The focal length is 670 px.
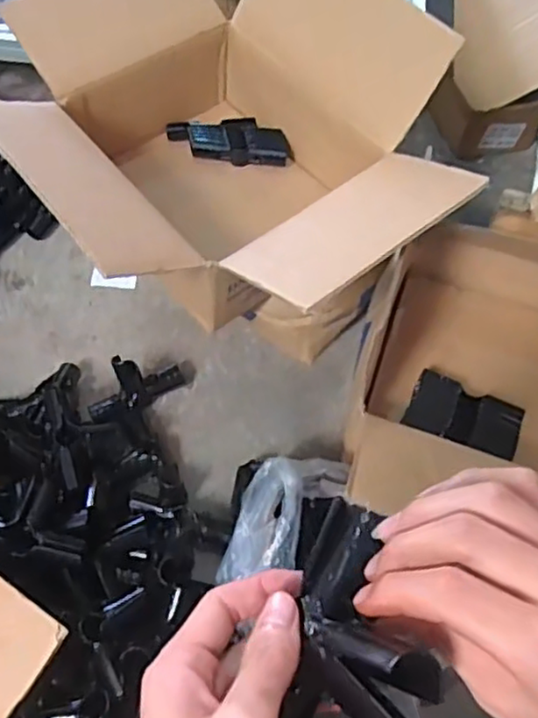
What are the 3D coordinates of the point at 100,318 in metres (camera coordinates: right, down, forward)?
(-0.245, -0.058, 0.963)

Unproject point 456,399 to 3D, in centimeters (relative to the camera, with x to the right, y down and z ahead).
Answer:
(22.2, 4.8, 81.8)

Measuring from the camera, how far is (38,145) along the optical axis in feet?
2.250

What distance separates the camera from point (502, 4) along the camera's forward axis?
112.5 centimetres

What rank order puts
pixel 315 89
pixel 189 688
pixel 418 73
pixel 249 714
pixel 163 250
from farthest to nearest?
pixel 315 89, pixel 418 73, pixel 163 250, pixel 189 688, pixel 249 714

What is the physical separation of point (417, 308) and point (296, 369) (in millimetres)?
186

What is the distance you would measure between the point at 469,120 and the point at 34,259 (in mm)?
722

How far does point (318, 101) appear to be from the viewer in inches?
33.02

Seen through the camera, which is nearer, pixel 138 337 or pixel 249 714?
pixel 249 714

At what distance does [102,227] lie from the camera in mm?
642

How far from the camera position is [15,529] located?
0.671m

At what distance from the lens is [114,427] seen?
821mm

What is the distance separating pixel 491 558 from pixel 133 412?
647mm

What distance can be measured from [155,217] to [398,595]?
1.745ft

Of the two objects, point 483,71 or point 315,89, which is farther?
point 483,71

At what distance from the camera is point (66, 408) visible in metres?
0.774

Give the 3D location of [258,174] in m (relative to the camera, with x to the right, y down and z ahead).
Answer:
(-0.016, -0.257, 0.945)

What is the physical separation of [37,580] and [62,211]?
35.6cm

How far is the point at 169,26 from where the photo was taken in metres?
0.852

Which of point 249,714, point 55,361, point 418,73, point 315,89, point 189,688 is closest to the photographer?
point 249,714

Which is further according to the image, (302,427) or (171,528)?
(302,427)

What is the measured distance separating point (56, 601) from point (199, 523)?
19.0 cm

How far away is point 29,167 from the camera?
64.5 centimetres
